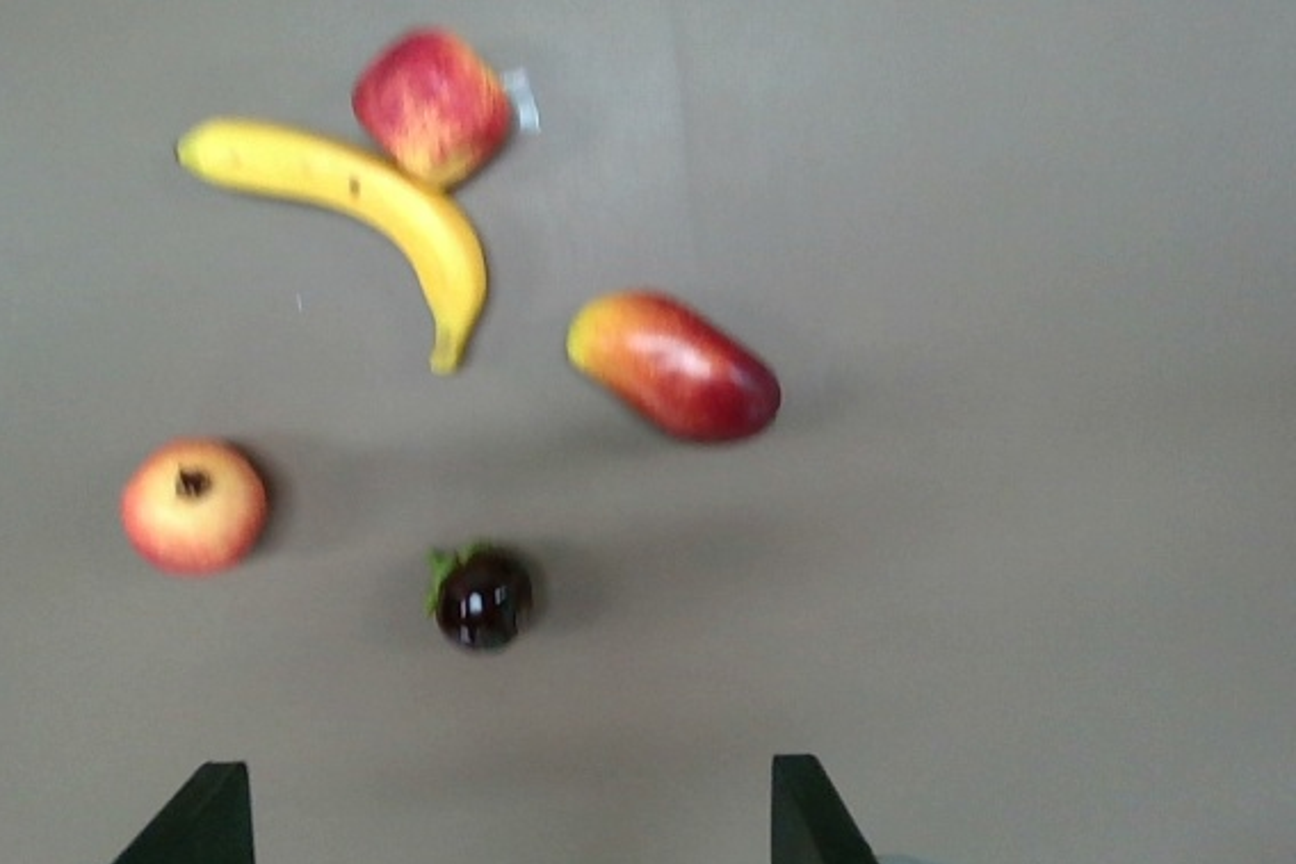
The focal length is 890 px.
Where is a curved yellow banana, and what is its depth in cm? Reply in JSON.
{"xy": [366, 201], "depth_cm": 46.8}
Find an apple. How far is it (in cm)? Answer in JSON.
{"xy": [439, 106], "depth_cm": 43.3}
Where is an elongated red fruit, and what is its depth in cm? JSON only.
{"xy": [678, 365], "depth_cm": 46.8}
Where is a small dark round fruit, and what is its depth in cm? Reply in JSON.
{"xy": [487, 596], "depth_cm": 51.0}
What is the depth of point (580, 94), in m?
0.488
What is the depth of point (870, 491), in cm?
53.3
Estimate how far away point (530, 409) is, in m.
0.529
